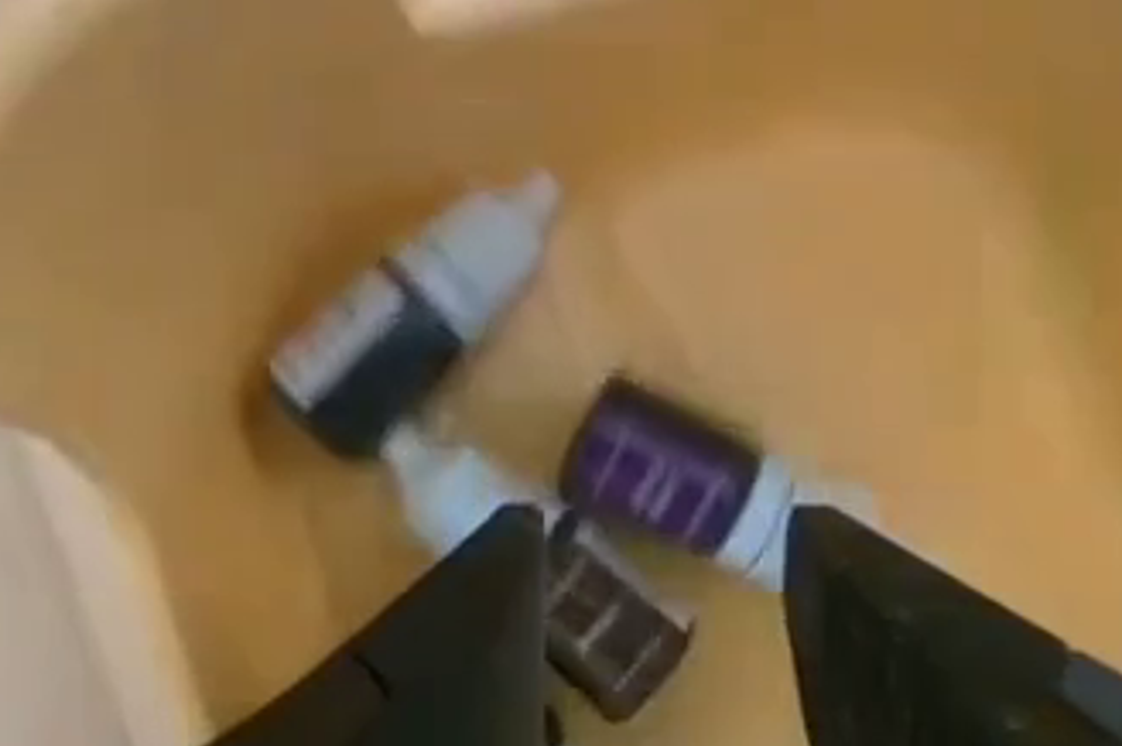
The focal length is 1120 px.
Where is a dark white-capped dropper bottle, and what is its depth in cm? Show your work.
Location: (364, 364)
Edge pixels: (303, 423), (550, 176)
Size in pixels = √((550 − 303)² + (423 − 176)²) = 349 px
Actual size ≈ 4.8 cm
Distance = focal length × actual size ÷ size in pixels = 1120 × 4.8 ÷ 349 = 15.4 cm
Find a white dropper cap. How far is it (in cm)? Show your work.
Location: (470, 254)
Edge pixels: (431, 299), (558, 190)
Size in pixels = √((558 − 431)² + (299 − 190)²) = 167 px
Actual size ≈ 2.4 cm
Distance = focal length × actual size ÷ size in pixels = 1120 × 2.4 ÷ 167 = 16.1 cm
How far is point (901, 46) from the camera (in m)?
0.15
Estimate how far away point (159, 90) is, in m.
0.10
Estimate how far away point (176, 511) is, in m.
0.13
